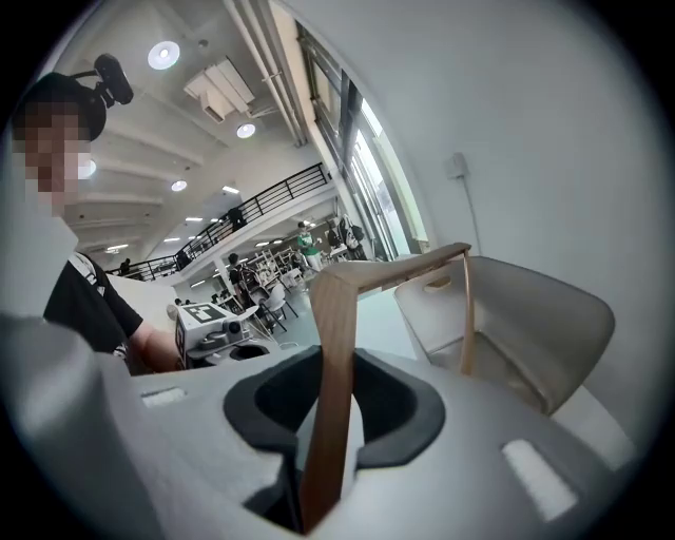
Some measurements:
camera-nearest of point (345, 256) and point (438, 149): Point (438, 149).
proximity winner point (388, 322) vs point (294, 228): Point (388, 322).
depth of point (282, 152): 15.1 ft.
point (335, 362) vs point (208, 244) nearer: Point (335, 362).
